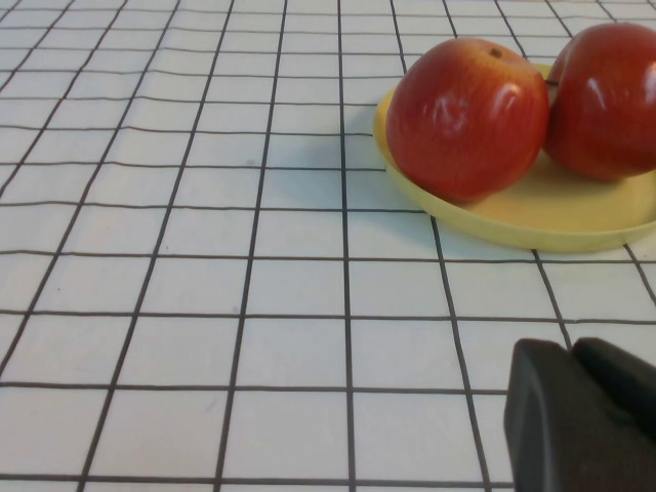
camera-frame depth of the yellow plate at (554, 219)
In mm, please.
About 334 mm.
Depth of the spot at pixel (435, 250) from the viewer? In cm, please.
About 31.9 cm.
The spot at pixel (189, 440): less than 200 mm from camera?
Nope.
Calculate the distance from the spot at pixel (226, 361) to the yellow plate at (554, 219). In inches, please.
About 7.5 in.
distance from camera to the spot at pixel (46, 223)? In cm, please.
About 33.4 cm.
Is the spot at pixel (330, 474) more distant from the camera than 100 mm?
Yep.
